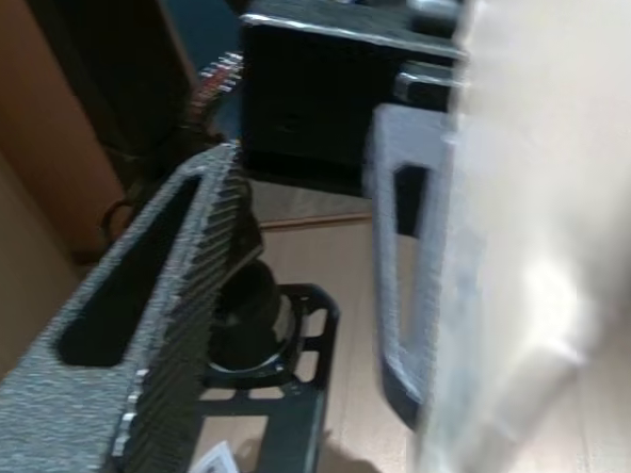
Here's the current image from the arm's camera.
Input: Which one's further back, pixel (356, 416) or pixel (13, 219)?
Output: Pixel (13, 219)
Input: Say the depth of pixel (391, 437).
Output: 107.2cm
Input: Where along the depth axis is pixel (25, 277), counting from the camera?
Output: 129.8cm
Input: So how far away from us is pixel (353, 240) in this picture?
Output: 138.1cm
Input: What's the distance between pixel (569, 418) and pixel (353, 240)?
Output: 53.8cm
Input: Would you say pixel (238, 311) or pixel (569, 418) is farther from the camera?
Output: Pixel (569, 418)
